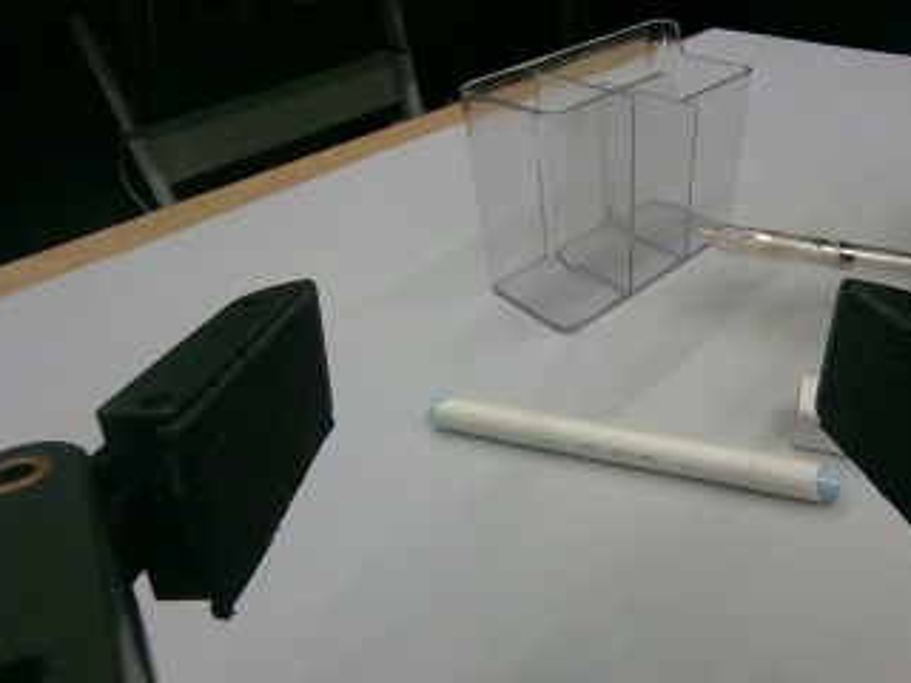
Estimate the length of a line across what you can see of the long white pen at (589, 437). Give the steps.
Physical size ≈ 14.6 cm
Edges: (430, 407), (838, 486)
Size in the image = √((838 − 430)² + (486 − 407)²) = 416 px
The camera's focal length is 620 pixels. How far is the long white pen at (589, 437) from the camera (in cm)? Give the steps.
Distance from the camera = focal length × physical size / size in the image = 620 × 14.6 / 416 = 21.8 cm
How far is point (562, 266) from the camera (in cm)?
26.5
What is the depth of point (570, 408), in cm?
24.8
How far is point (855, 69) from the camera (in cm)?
52.5
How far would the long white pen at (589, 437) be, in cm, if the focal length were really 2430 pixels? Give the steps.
Distance from the camera = focal length × physical size / size in the image = 2430 × 14.6 / 416 = 85.3 cm
